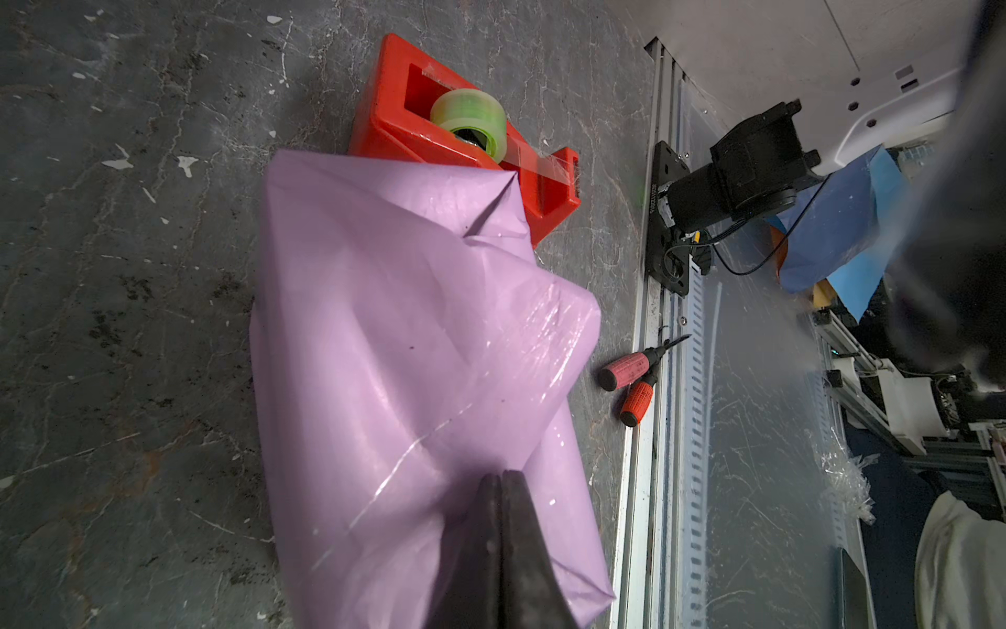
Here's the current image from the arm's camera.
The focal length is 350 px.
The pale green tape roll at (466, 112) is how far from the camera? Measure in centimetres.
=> That's 20.0 cm.
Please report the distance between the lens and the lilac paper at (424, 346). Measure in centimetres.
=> I'd say 8.7 cm.
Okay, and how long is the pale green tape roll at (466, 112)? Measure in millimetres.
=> I'd put the pale green tape roll at (466, 112) at 42 mm.
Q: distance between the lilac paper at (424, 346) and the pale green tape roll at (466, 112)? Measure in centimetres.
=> They're about 15.7 cm apart.
